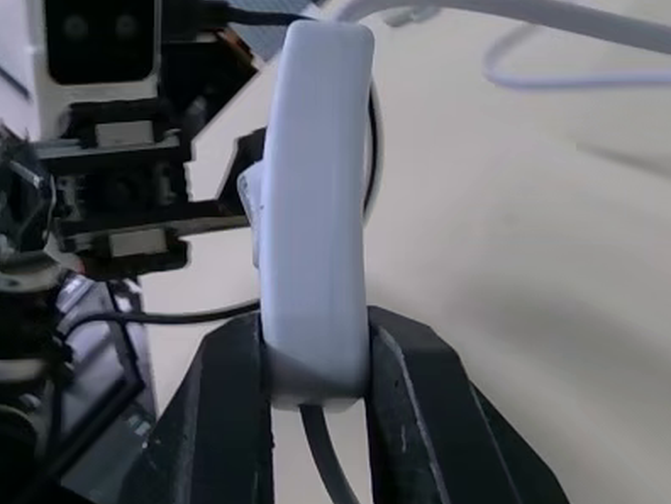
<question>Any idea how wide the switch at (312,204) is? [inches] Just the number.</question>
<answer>0.5</answer>
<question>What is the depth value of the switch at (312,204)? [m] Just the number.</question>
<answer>0.088</answer>
